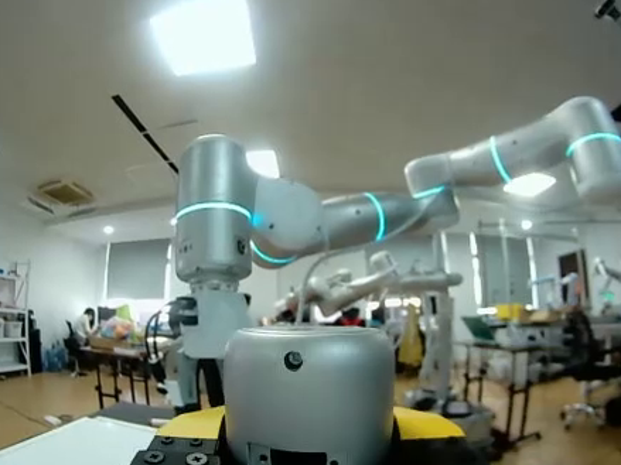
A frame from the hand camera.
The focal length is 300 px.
How far is the point at (341, 194) from where the picture was taken? A rough figure will do. Reply in plain English.
=> 410 centimetres from the camera.
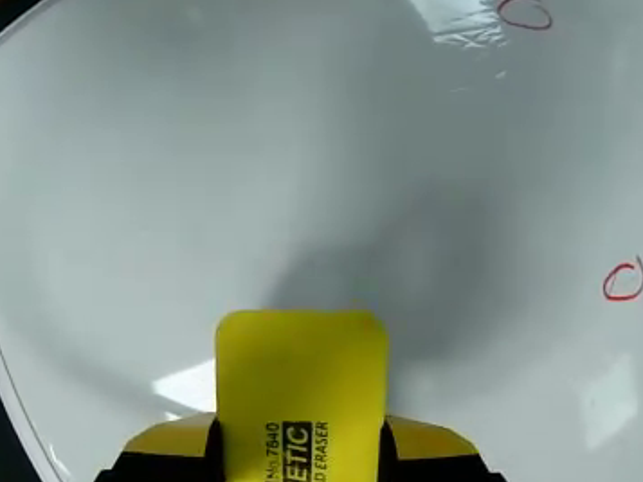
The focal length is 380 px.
How far is the eraser near (301, 430) from where the picture was taken? A rough figure will do. Reply in plain English.
=> 9 centimetres from the camera.
